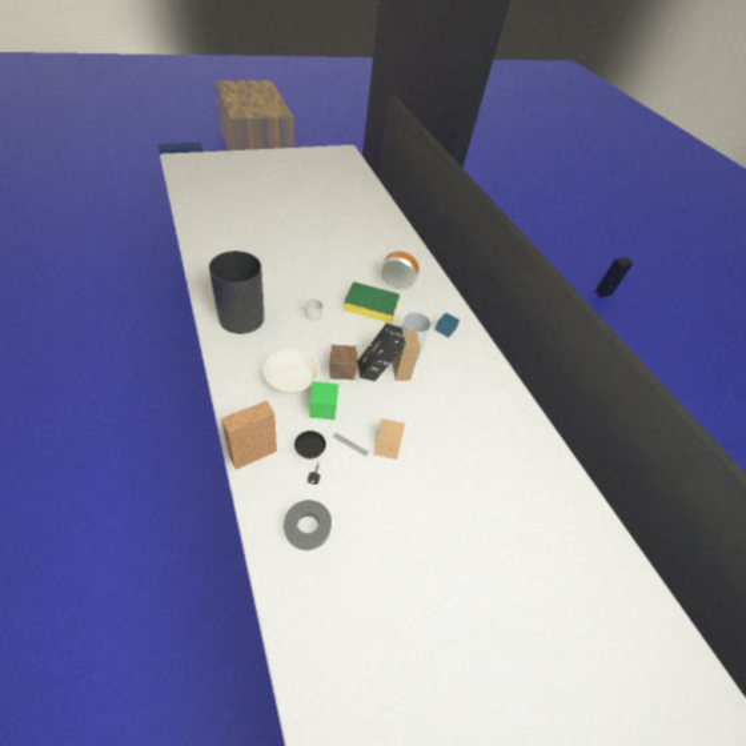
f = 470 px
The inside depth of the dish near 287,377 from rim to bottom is 21mm.
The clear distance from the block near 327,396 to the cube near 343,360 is 45mm.
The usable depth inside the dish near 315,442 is 10mm.
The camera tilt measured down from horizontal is 50°.
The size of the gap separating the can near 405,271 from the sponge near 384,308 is 43mm.
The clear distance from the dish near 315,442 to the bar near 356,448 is 18mm.
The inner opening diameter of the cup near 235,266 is 91mm.
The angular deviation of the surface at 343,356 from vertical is 89°.
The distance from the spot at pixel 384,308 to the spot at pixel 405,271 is 109mm.
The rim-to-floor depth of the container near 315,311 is 25mm.
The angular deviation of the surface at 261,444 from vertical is 0°.
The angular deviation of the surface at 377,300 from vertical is 90°.
